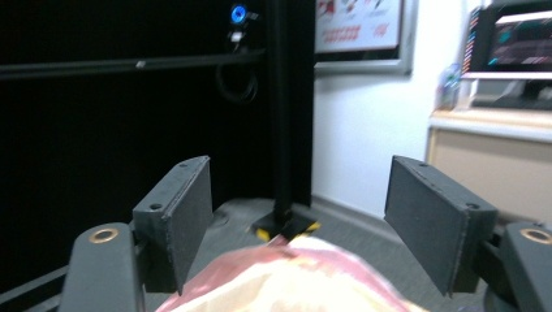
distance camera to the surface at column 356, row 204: 1.76 m
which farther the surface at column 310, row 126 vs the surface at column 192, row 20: The surface at column 310, row 126
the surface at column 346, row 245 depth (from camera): 1.56 m
